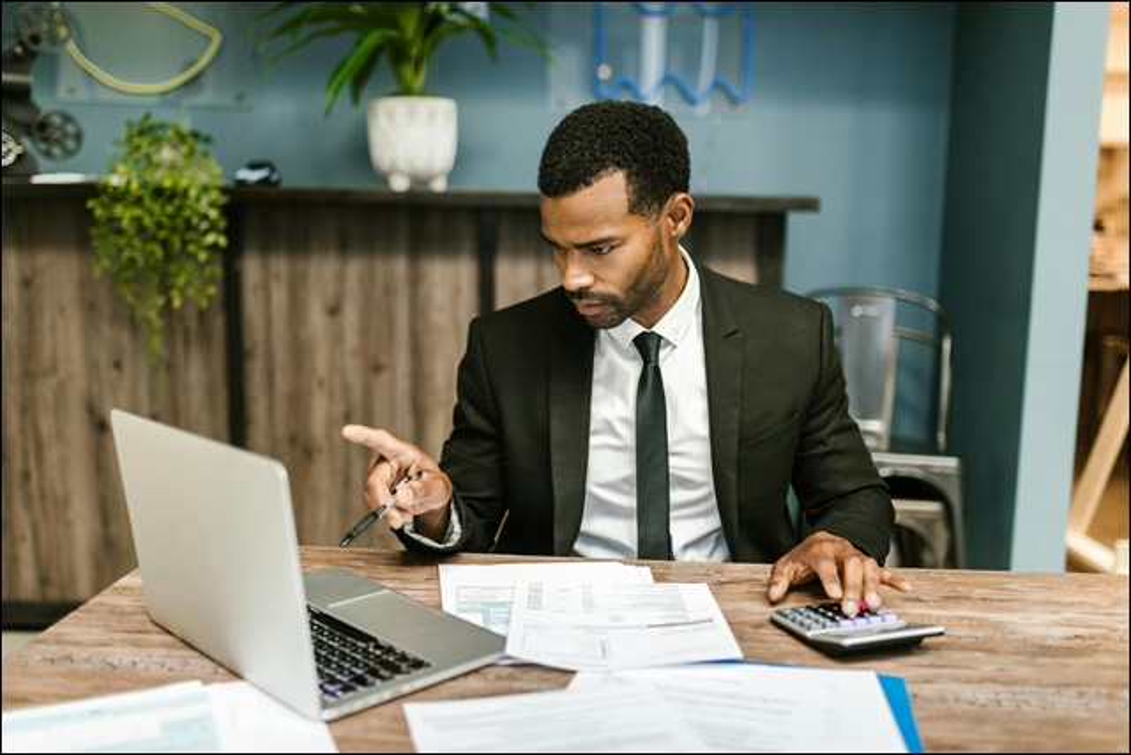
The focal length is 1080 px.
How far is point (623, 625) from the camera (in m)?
1.157
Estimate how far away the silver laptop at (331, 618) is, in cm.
102.1
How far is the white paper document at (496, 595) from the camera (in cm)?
131.9
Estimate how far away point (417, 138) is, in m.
2.982
